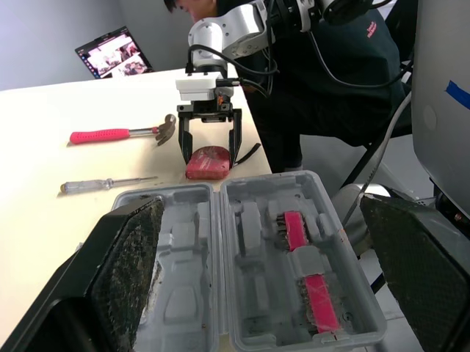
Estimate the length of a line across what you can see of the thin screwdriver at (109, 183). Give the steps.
Real size ~ 10.9 cm
Opposite edges: (60, 188), (142, 181)
Apparent size = sqrt((142 - 60)**2 + (188 - 181)**2) = 82 px
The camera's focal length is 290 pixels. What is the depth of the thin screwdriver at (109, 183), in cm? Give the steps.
Depth = focal length * real size / apparent size = 290 * 10.9 / 82 = 38.5 cm
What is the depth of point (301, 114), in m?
0.874
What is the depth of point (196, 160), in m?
0.386
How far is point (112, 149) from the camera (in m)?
0.453
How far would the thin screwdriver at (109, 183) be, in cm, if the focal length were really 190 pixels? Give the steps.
Depth = focal length * real size / apparent size = 190 * 10.9 / 82 = 25.3 cm
